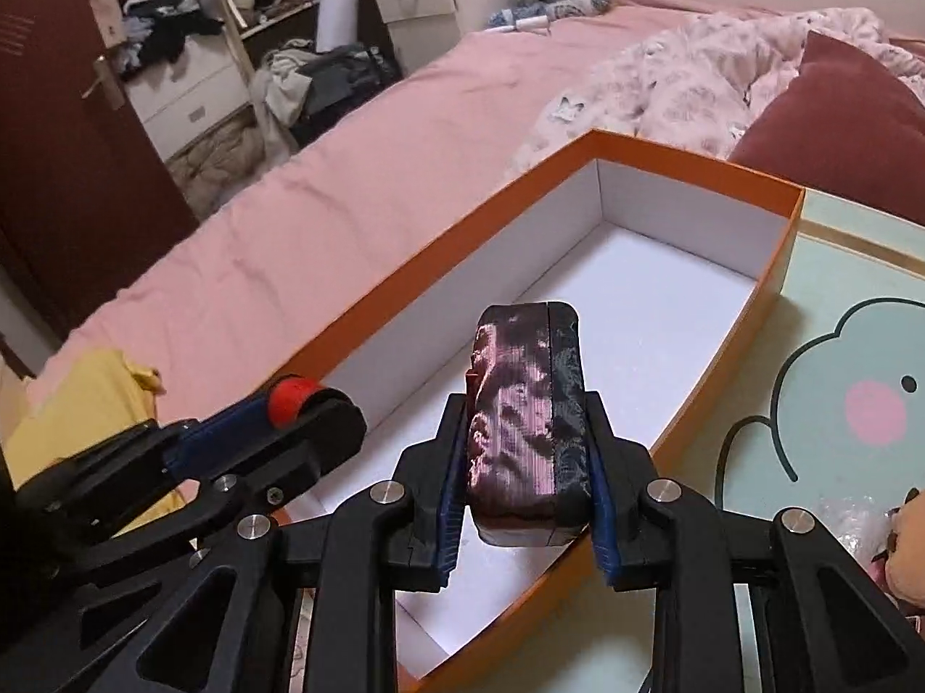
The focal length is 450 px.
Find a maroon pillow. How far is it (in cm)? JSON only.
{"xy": [878, 140], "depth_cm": 24.1}
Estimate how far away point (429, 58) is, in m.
1.333
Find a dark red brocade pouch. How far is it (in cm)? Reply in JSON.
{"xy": [527, 415], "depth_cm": 9.3}
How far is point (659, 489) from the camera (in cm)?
7.8
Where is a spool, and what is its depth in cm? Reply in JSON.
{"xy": [294, 397], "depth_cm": 11.9}
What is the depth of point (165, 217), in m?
1.105
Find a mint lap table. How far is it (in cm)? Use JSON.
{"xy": [885, 263], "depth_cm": 20.6}
